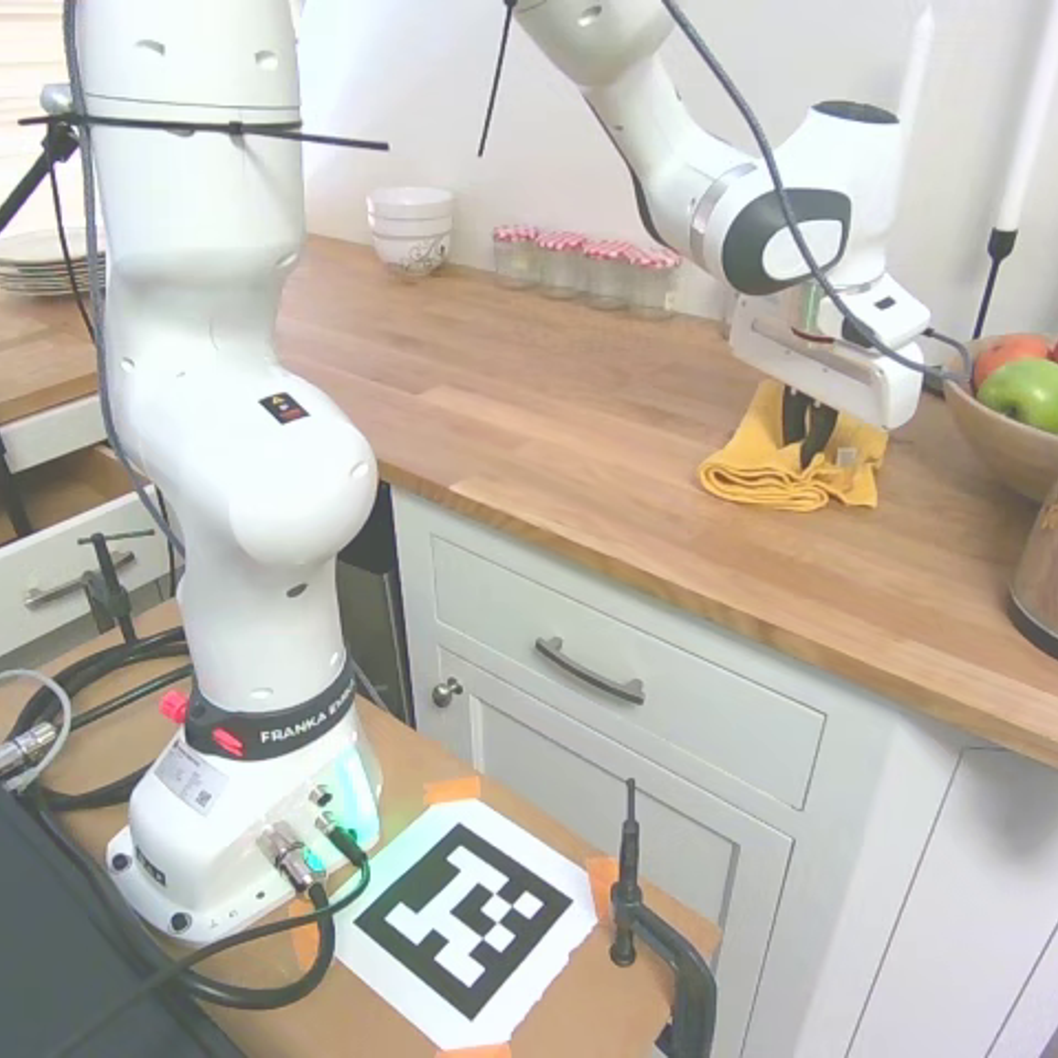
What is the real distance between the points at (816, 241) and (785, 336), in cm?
16.0
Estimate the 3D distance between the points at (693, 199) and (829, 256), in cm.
11.7
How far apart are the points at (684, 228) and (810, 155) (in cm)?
10.6
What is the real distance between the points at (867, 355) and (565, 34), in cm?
37.0
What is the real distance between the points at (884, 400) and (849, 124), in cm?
22.4
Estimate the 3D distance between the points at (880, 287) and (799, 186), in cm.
13.8
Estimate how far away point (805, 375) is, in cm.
80.9
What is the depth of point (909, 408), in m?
0.748
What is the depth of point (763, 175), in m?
0.654
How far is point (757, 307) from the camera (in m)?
0.823
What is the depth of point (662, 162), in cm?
71.7
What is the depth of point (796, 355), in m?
0.808
